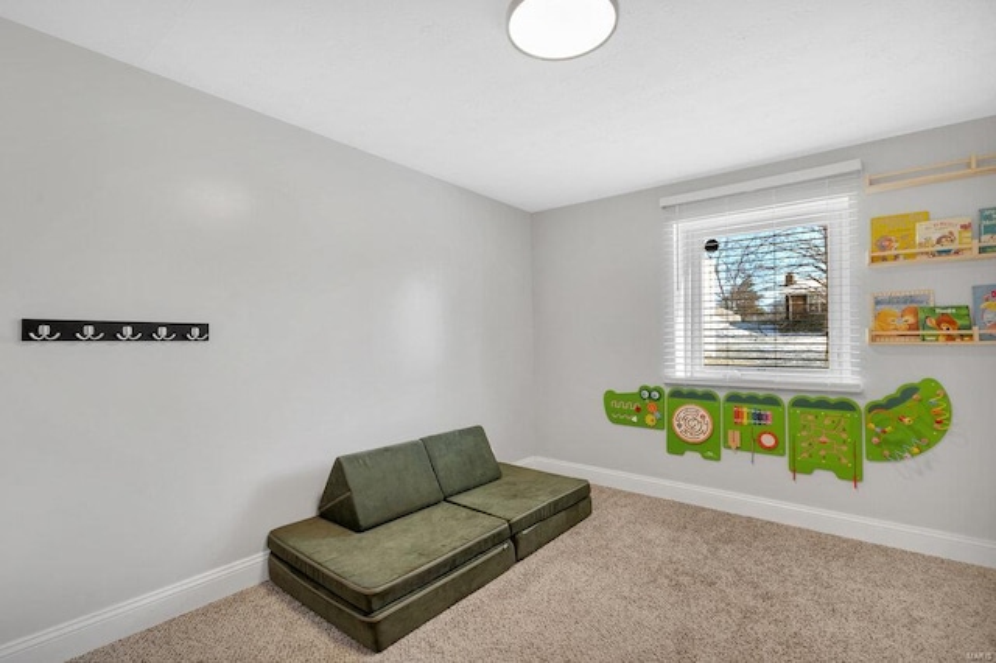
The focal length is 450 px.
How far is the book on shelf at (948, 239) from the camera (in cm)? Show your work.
Edges: (915, 239), (973, 235)
True size ≈ 31.1 cm
Size in pixels = √((973 - 915)² + (239 - 235)²) = 58 px
Depth = focal length · true size / size in pixels = 450 · 31.1 / 58 = 241.3 cm
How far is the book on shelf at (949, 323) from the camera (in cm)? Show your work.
Edges: (918, 323), (972, 323)
True size ≈ 28.6 cm
Size in pixels = 972 - 918 = 54 px
Depth = focal length · true size / size in pixels = 450 · 28.6 / 54 = 238.3 cm
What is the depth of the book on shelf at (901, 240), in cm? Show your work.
Edges: (870, 218), (929, 218)
True size ≈ 34.2 cm
Size in pixels = 929 - 870 = 59 px
Depth = focal length · true size / size in pixels = 450 · 34.2 / 59 = 260.8 cm
